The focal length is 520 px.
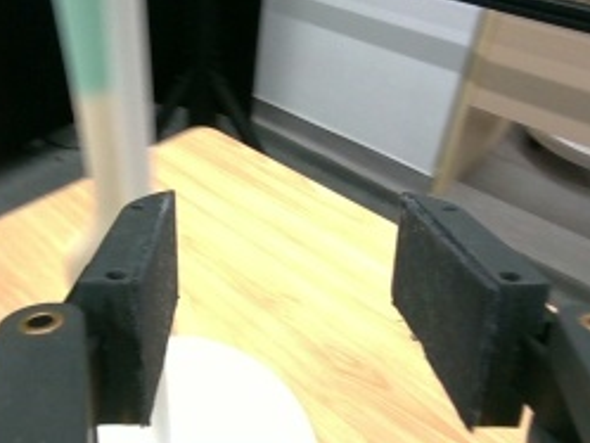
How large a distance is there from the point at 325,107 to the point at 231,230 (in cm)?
123.9

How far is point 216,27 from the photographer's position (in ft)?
4.833

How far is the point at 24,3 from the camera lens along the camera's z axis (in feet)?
4.259

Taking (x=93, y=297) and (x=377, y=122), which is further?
(x=377, y=122)

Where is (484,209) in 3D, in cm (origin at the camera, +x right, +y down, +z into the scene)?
(57.0, -3.8, 162.8)

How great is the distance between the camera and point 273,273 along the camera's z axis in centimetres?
51.5

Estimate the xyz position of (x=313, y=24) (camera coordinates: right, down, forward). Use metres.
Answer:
(0.056, -0.611, 1.584)

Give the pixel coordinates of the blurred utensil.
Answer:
[79,22]

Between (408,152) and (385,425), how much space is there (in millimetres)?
1309

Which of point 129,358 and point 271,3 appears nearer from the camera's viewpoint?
point 129,358

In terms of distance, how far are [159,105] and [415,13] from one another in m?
0.848

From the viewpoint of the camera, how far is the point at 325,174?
1.719 meters

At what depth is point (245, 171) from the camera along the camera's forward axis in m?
0.644

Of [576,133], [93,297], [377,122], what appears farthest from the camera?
[377,122]

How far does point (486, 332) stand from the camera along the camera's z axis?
0.076 metres

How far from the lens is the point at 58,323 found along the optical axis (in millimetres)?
62

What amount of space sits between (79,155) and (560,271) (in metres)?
1.490

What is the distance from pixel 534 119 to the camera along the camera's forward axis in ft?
4.557
